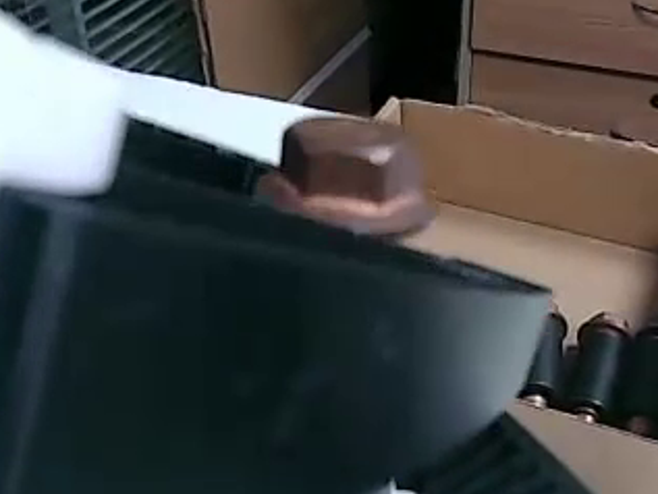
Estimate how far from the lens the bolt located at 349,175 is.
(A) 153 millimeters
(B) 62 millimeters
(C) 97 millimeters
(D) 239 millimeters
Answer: (C) 97 millimeters
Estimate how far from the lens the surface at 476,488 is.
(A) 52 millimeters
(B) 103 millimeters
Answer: (B) 103 millimeters
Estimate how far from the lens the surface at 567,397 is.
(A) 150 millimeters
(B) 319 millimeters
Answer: (B) 319 millimeters
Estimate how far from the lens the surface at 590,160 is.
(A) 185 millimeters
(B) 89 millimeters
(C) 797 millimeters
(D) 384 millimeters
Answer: (D) 384 millimeters
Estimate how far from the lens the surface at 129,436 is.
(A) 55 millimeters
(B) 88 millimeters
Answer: (A) 55 millimeters
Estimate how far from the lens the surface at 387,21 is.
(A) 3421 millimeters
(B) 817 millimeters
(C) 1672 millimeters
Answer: (C) 1672 millimeters
